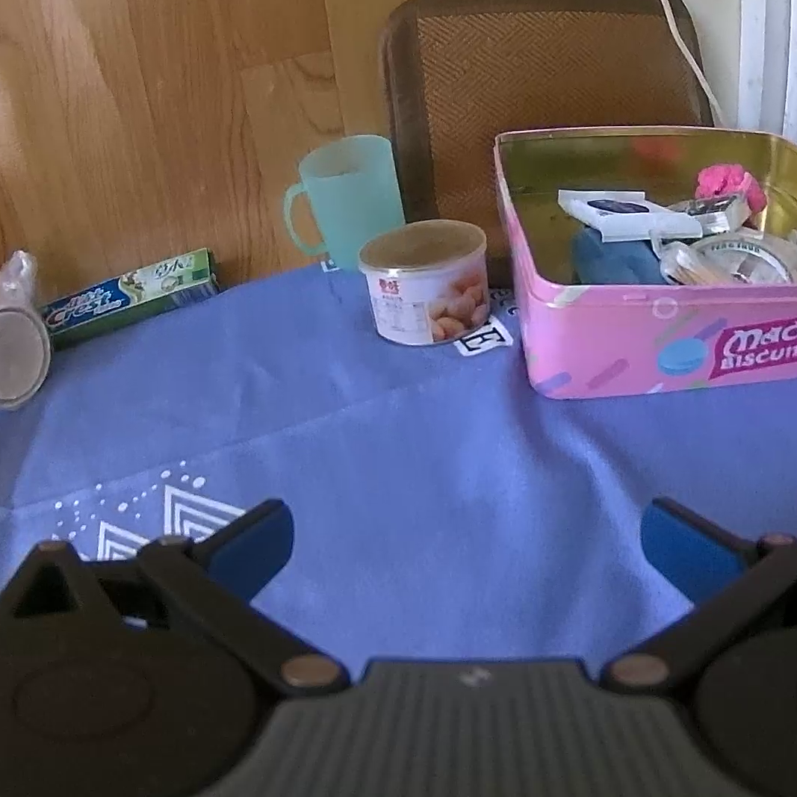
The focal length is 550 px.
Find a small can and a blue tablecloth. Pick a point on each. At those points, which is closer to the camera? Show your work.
Small can: at (424, 291), depth: about 31.7 cm
Blue tablecloth: at (432, 459), depth: about 25.9 cm
Comparison: 25.9 < 31.7
Closer to the camera: blue tablecloth
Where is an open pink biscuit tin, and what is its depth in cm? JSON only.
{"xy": [730, 343], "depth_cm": 25.8}
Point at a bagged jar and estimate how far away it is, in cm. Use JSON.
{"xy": [2, 343], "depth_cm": 31.5}
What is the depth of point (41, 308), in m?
0.387
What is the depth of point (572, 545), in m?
0.214
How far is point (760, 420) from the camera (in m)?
0.256
